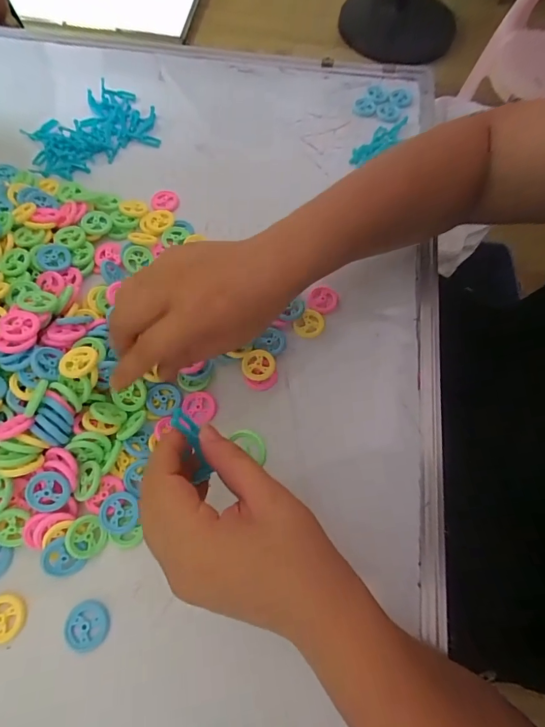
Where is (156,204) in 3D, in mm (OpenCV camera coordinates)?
(-128, -176, 433)

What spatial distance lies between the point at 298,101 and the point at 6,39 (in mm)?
426

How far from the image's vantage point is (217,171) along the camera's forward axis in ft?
1.57

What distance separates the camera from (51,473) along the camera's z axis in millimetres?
294

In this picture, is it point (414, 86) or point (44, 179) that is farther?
point (414, 86)

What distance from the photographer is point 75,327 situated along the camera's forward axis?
1.110 feet

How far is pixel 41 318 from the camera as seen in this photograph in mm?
326

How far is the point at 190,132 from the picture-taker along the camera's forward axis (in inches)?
19.38

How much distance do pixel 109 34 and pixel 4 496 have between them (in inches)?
68.03

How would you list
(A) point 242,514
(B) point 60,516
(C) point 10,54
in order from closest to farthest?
1. (A) point 242,514
2. (B) point 60,516
3. (C) point 10,54

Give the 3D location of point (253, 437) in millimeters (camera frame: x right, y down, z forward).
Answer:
(-12, 48, 252)

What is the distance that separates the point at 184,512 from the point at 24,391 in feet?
0.65

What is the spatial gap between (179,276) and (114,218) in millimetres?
219

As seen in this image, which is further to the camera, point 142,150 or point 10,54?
point 10,54

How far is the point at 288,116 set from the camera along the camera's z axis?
1.638 ft

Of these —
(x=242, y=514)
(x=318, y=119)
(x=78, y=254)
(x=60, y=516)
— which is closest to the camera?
(x=242, y=514)

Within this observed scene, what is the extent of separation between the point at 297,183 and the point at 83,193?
241 mm

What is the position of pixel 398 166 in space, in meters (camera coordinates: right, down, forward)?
(0.107, -0.166, 0.331)

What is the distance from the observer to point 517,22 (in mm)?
1006

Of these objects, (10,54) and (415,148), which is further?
(10,54)

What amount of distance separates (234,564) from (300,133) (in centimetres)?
48.8

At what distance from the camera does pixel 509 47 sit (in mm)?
1011

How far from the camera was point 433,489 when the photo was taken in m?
0.32
